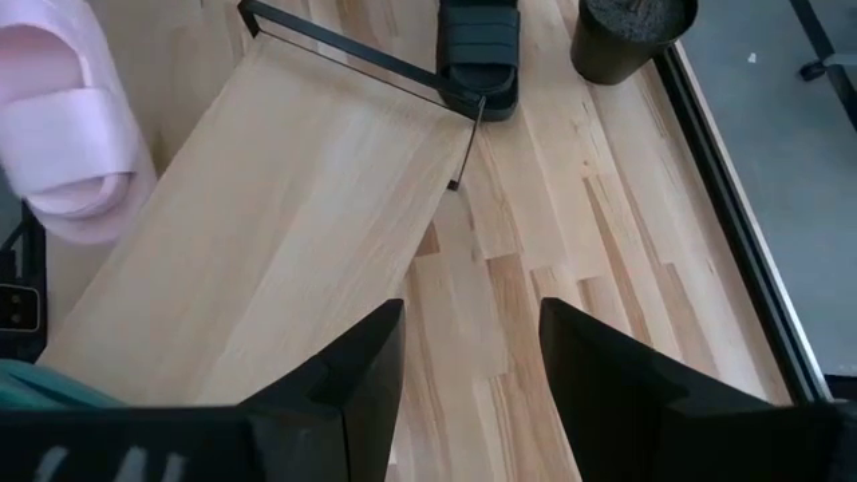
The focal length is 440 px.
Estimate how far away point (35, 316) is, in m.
0.42
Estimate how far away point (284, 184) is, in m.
0.33
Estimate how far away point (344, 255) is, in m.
0.32
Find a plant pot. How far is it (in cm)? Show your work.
Location: (620, 40)
Edges: (573, 42), (672, 42)
Size in the image = 672 − 573 = 99 px
Actual size ≈ 10.6 cm
Distance = focal length × actual size ÷ size in the image = 440 × 10.6 ÷ 99 = 47.1 cm
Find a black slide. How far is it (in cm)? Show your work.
Location: (477, 22)
Edges: (437, 60), (518, 60)
Size in the image = 518 − 437 = 81 px
Actual size ≈ 9.1 cm
Distance = focal length × actual size ÷ size in the image = 440 × 9.1 ÷ 81 = 49.4 cm
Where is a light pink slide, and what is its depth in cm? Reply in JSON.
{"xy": [75, 161], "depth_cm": 34.0}
